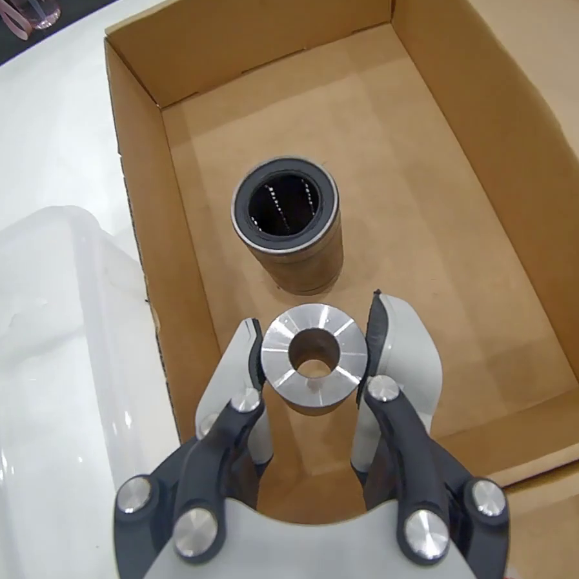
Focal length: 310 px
Can I get the width of the silver metal bushing? Roughly 4 cm.
How far away does the silver metal bushing sit from the point where this was shot? Somewhere near 11 cm.
